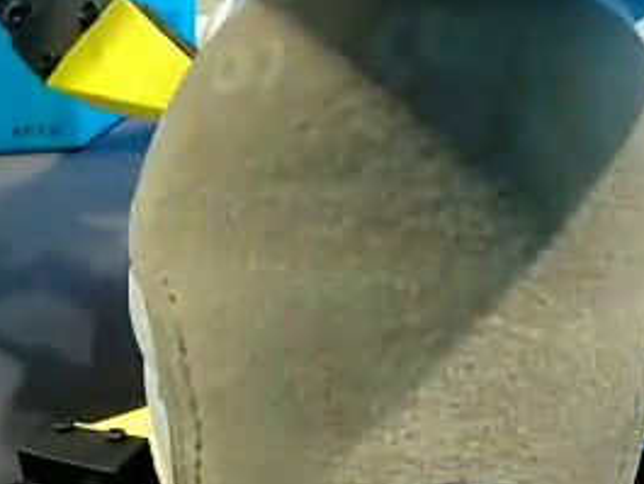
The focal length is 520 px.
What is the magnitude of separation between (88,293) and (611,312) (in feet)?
0.67

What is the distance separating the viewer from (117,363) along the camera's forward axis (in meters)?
0.17

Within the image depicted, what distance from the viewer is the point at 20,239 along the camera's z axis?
0.25 m

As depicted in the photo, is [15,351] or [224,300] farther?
[15,351]

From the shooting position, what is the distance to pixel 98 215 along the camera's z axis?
0.894 ft

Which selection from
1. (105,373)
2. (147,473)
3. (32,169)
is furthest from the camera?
(32,169)

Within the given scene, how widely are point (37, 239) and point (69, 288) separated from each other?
0.06 meters

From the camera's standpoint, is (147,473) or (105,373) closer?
(147,473)

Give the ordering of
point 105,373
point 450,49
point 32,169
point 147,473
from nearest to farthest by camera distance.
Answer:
point 450,49
point 147,473
point 105,373
point 32,169

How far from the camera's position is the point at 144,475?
0.246 feet

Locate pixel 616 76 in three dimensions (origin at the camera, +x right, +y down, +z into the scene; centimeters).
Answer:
(3.2, -1.8, 4.7)

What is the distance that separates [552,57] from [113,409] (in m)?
0.15

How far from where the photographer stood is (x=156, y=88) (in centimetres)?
14.8

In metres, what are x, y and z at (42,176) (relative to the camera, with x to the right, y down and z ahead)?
(-0.203, -0.043, 0.330)

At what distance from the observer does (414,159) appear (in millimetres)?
49

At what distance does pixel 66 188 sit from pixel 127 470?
0.929ft

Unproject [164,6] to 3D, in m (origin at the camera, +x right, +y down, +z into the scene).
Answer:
(-0.188, -0.262, 0.524)

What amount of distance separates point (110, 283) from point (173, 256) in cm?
17.6

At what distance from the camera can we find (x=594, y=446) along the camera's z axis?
52 millimetres

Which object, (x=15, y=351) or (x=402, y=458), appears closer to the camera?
(x=402, y=458)

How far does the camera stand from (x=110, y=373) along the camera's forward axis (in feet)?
0.53

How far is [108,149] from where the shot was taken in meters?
0.38

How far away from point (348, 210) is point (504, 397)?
0.03 metres
